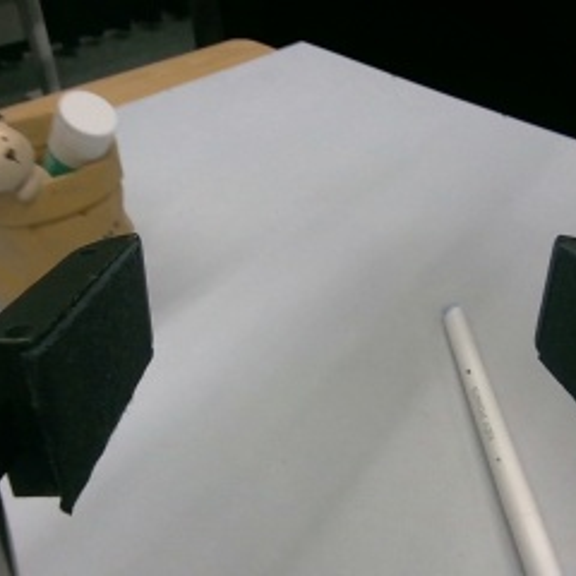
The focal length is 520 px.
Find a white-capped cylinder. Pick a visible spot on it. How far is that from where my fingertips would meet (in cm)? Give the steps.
Where the fingertips would meet: pixel (330, 265), depth ~ 10.8 cm
White-capped cylinder: pixel (80, 126), depth ~ 22.6 cm
Ahead = object depth - fingertip depth = 22.6 - 10.8 = 11.8 cm
Right of the fingertips ~ -10.4 cm
Down from the fingertips ~ -6.6 cm
Straight-line distance = sqrt(ahead**2 + right**2 + down**2) = sqrt(11.8**2 + (-10.4)**2 + (-6.6)**2) = 17.1 cm
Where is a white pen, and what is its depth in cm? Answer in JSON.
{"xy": [498, 433], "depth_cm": 23.2}
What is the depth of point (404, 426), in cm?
24.0
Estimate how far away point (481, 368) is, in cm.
25.6
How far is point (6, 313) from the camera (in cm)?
7.5
